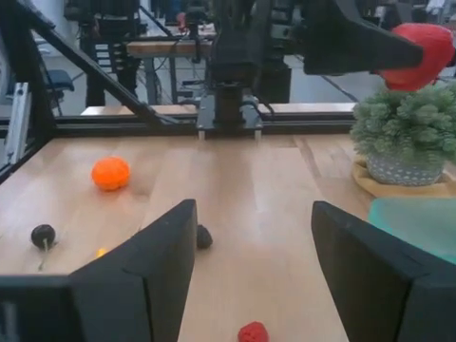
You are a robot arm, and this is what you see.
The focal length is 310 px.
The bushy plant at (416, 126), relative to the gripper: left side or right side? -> right
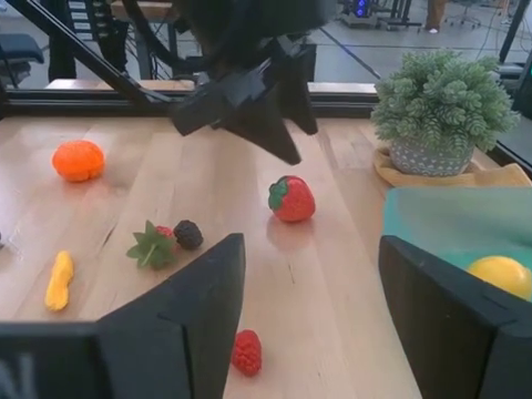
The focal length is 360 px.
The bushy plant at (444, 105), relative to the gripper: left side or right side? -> right
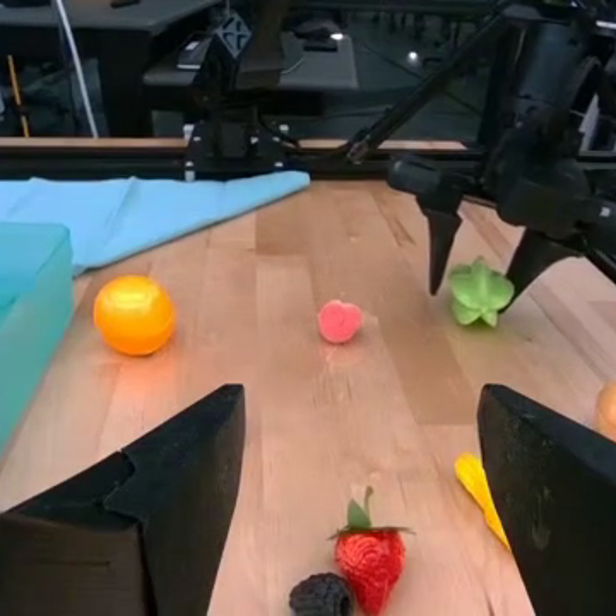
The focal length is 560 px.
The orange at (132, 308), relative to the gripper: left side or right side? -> left
